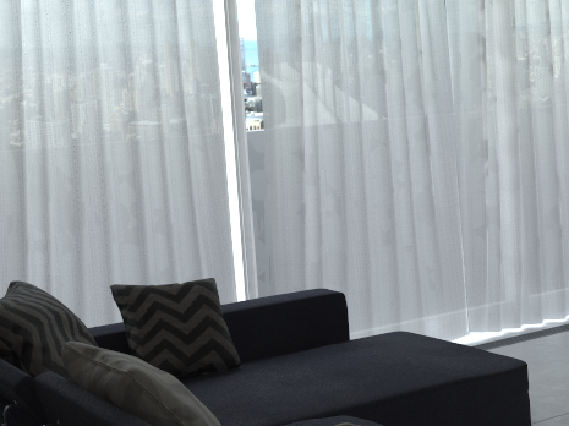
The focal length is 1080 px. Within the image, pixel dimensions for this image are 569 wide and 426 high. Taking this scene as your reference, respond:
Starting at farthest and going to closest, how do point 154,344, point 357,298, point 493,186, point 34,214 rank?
point 493,186 → point 357,298 → point 34,214 → point 154,344

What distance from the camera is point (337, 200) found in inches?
203

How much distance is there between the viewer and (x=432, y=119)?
5.45 metres

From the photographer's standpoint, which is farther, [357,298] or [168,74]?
[357,298]

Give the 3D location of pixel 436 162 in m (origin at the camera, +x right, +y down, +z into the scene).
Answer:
(0.78, -0.26, 5.49)

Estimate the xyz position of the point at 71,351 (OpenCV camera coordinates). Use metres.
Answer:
(-0.55, 0.36, 2.89)

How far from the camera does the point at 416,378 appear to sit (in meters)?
3.77

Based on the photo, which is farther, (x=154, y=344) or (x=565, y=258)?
(x=565, y=258)

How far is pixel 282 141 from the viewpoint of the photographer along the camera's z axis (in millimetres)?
5055

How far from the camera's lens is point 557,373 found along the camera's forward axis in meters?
4.85

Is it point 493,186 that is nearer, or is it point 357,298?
point 357,298

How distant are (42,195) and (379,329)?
71.9 inches

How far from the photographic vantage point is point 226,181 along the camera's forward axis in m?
4.94

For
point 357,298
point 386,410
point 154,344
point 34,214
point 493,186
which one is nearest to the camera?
point 386,410

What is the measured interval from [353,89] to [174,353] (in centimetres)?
182

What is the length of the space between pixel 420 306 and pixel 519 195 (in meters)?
0.85

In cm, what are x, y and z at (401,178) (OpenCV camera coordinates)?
(59, -18, 538)

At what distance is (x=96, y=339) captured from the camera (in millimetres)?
3987

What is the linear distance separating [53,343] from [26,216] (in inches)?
43.2

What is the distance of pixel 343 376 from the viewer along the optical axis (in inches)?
150

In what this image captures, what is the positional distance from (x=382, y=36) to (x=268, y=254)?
1194 mm

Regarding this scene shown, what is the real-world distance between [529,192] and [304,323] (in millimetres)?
1936

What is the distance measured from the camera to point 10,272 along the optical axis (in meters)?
4.49
